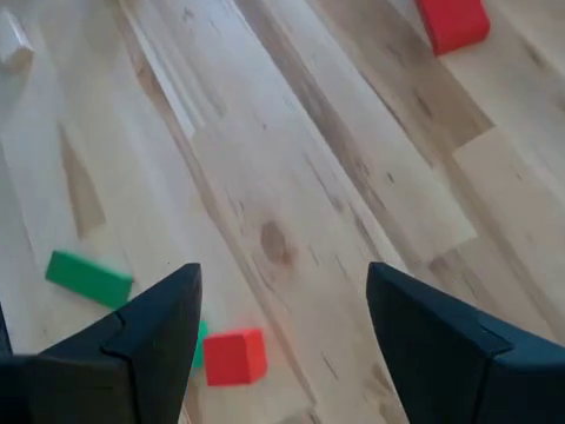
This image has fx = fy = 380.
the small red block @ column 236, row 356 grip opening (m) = 0.039
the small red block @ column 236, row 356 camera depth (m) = 0.226
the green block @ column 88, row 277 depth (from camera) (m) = 0.295
